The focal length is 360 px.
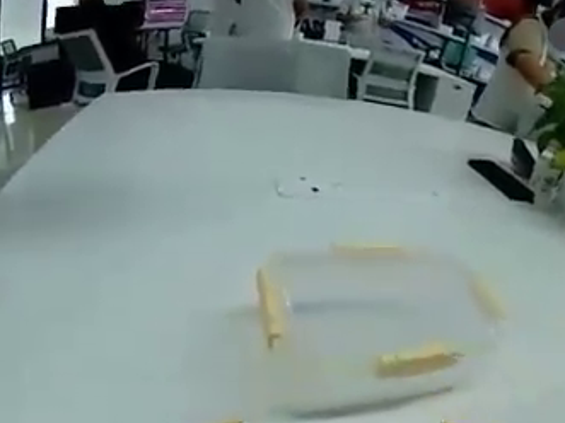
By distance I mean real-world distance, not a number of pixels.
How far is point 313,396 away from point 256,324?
0.081m

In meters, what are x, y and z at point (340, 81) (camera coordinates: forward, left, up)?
(1.073, -0.168, 0.413)

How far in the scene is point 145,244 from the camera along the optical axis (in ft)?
1.212

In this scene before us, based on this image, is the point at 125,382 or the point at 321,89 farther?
the point at 321,89

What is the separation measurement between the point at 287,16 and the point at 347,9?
3.003 meters

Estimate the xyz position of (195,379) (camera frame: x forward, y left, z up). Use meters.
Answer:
(0.241, 0.068, -0.120)

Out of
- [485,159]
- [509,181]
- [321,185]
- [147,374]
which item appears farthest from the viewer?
[485,159]

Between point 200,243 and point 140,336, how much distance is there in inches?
5.31

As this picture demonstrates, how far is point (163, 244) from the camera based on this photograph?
14.68 inches

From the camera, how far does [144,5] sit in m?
2.719

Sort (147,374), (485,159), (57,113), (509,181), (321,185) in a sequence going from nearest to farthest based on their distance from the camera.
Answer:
1. (147,374)
2. (321,185)
3. (509,181)
4. (485,159)
5. (57,113)

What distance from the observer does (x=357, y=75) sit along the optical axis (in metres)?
2.866

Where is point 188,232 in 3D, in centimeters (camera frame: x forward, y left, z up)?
(39.5, 10.5, -2.2)

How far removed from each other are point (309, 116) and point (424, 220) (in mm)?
446

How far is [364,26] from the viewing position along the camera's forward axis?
3.915 metres

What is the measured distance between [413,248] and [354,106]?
2.222 ft

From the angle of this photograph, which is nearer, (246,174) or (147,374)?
(147,374)

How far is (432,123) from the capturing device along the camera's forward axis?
996 millimetres

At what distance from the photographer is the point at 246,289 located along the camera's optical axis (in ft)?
1.083

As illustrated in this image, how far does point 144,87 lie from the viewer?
2.104 metres

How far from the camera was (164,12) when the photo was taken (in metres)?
2.699

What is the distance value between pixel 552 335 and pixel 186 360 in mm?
379

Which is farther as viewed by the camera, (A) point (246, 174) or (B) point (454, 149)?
(B) point (454, 149)
